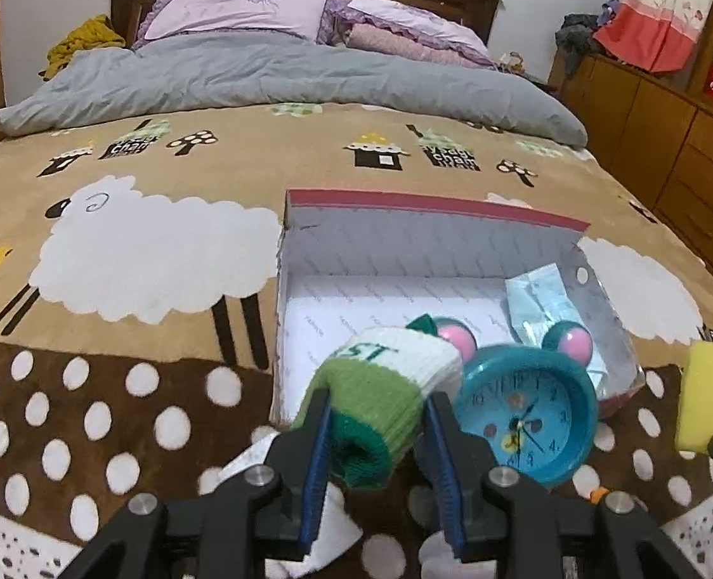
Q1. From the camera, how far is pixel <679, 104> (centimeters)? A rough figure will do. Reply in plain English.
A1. Pixel <679, 104> has a depth from the camera of 108 centimeters.

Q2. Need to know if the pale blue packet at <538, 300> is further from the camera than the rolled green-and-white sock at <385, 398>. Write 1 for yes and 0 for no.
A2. 1

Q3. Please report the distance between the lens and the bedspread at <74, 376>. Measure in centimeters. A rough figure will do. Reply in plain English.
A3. The distance between the lens and the bedspread at <74, 376> is 25 centimeters.

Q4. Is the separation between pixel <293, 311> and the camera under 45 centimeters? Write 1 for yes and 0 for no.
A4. 1

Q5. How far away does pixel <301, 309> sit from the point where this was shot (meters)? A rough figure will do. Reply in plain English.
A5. Pixel <301, 309> has a depth from the camera of 0.32 meters.

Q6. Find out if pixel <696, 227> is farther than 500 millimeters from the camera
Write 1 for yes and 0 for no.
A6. 1

